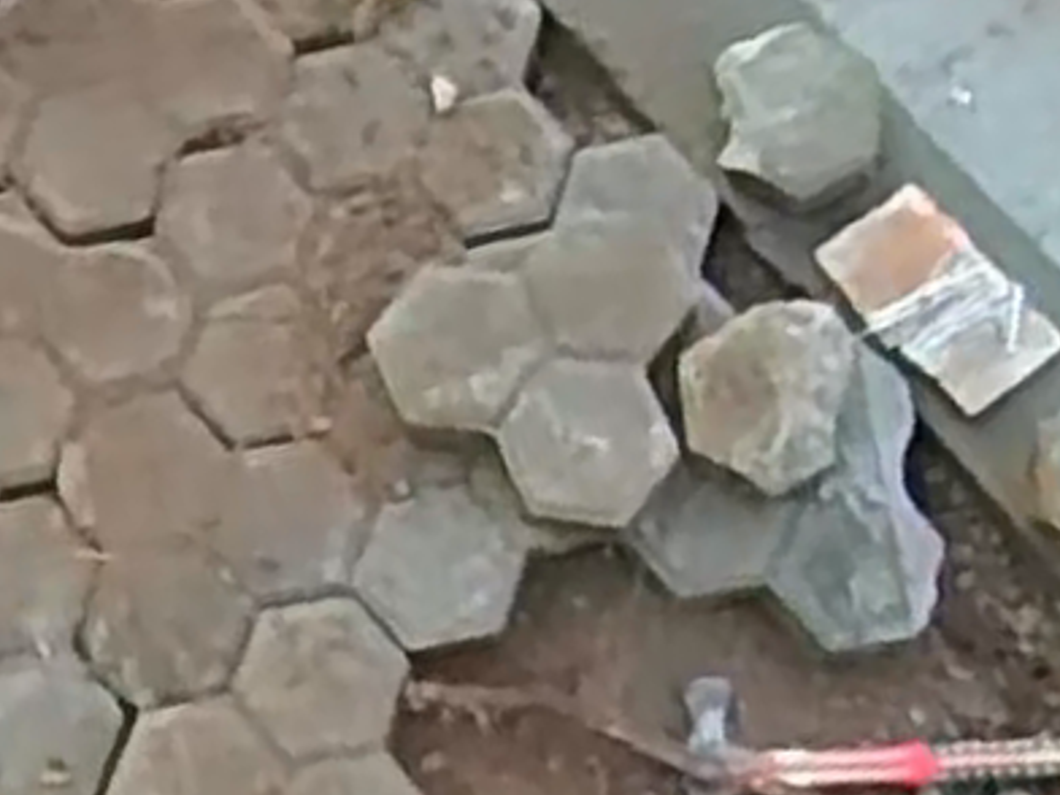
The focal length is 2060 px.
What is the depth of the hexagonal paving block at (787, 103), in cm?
131.4
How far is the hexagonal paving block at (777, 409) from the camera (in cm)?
126.7
